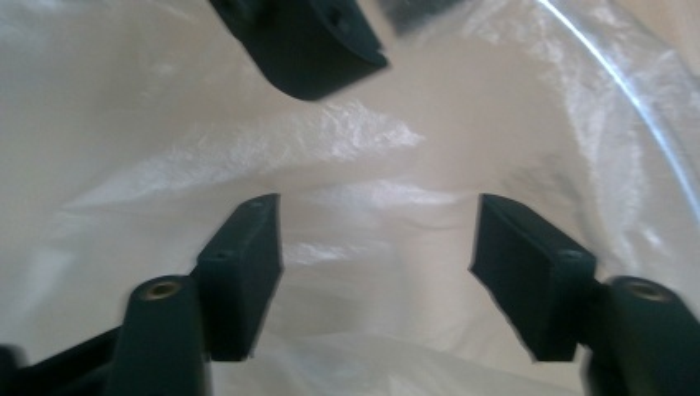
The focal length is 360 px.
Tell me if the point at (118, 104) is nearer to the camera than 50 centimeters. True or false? true
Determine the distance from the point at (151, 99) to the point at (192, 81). 2.7 centimeters
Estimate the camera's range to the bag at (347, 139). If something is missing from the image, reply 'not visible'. 22.3 centimeters
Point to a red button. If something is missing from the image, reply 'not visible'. not visible
